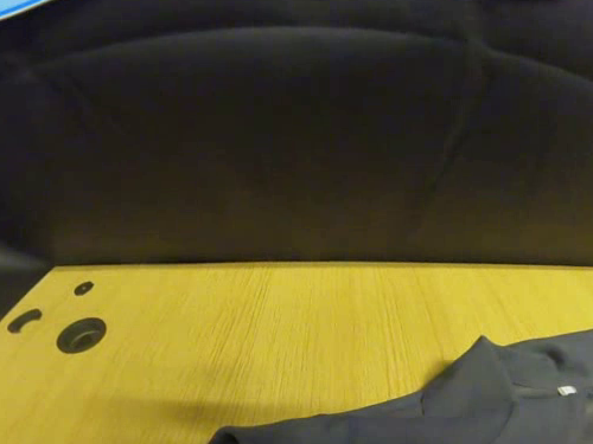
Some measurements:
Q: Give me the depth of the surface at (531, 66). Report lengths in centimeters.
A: approximately 22.3 centimeters
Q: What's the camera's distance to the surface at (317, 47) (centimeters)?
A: approximately 23.6 centimeters
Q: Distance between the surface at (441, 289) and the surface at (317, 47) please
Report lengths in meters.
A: approximately 0.258 meters
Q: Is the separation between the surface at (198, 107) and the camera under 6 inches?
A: nope
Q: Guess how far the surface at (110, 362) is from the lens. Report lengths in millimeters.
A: approximately 264 millimeters
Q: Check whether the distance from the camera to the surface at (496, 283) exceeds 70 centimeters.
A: nope
